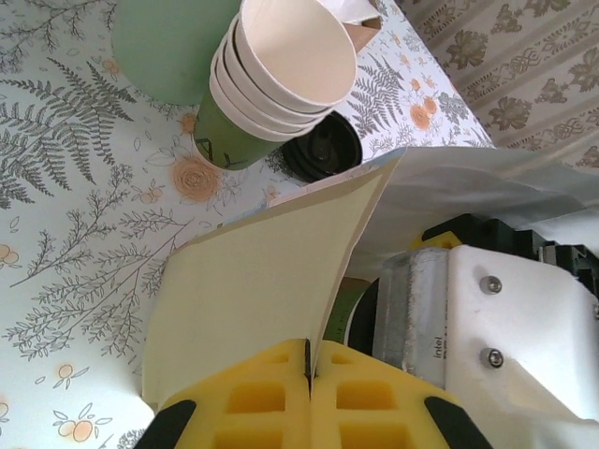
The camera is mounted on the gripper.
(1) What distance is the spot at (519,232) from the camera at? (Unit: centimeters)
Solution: 16.9
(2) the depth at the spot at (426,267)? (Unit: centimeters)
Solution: 10.4
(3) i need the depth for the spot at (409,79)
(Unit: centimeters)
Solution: 55.9
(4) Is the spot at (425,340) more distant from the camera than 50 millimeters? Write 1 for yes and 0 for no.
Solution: 1
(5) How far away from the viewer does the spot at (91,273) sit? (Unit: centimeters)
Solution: 27.6
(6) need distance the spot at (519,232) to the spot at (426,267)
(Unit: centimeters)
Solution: 9.3
